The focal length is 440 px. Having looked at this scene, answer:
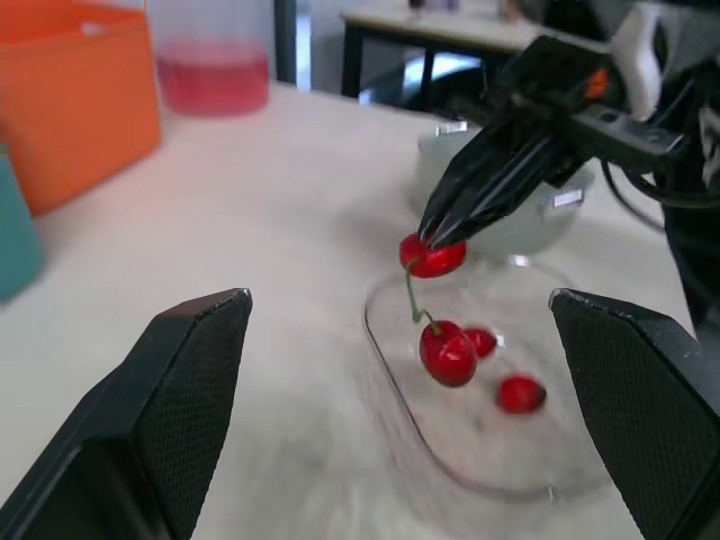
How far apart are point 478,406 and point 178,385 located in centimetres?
27.5

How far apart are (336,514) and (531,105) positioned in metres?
0.23

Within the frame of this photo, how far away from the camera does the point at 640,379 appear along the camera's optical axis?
0.07 metres

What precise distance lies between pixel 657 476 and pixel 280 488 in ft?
0.74

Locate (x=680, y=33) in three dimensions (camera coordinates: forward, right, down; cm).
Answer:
(19.9, 13.9, -10.5)

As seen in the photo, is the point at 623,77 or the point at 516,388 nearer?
the point at 623,77

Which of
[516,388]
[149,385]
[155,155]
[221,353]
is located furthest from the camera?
[155,155]

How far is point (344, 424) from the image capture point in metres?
0.28

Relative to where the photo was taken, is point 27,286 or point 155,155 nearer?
point 27,286

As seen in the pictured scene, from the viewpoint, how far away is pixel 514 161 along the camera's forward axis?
0.19 metres

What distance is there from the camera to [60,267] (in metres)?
0.38

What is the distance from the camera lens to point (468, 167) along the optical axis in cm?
19.2

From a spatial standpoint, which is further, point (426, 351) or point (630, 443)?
point (426, 351)

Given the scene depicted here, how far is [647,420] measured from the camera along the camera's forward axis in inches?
2.71

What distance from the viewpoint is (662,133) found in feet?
0.56

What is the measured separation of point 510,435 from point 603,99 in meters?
0.21

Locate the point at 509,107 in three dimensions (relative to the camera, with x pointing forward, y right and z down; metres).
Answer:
(0.195, 0.062, -0.071)

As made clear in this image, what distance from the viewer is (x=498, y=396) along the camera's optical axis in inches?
12.01

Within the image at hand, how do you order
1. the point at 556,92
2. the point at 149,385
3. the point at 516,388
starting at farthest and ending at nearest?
the point at 516,388 > the point at 556,92 > the point at 149,385

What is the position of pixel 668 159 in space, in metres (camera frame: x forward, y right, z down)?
(0.166, 0.113, -0.042)

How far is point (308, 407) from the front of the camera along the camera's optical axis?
0.29 m

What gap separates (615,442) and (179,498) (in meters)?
0.07

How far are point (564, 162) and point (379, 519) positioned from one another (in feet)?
0.67
